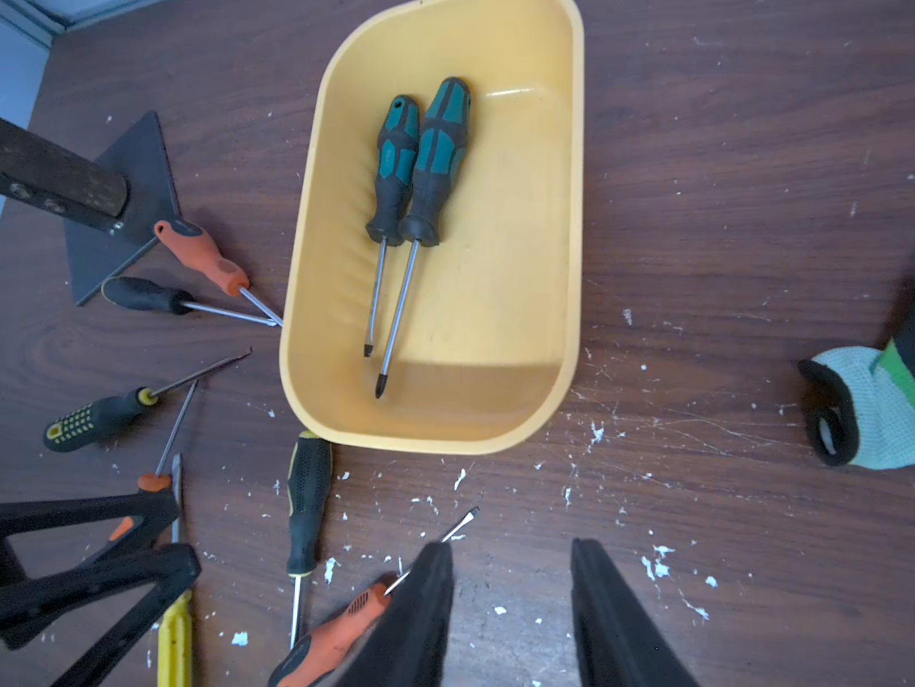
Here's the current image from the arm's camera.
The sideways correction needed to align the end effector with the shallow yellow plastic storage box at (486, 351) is 12 mm to the left.
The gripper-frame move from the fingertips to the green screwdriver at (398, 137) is 73 mm to the left, 90 mm up and 232 mm forward.
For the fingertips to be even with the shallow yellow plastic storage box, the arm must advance 163 mm.
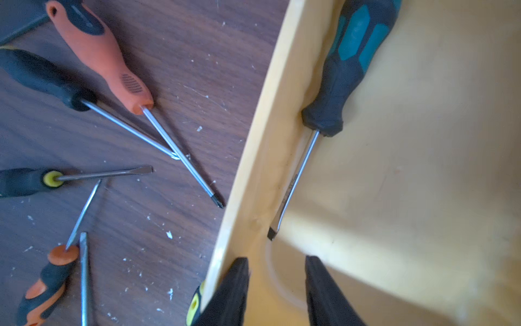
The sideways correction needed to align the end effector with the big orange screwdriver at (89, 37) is 138 mm to the left.
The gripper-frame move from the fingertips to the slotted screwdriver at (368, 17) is 47 mm to the right, 110 mm up and 60 mm forward.
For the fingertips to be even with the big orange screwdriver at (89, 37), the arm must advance 95 mm.
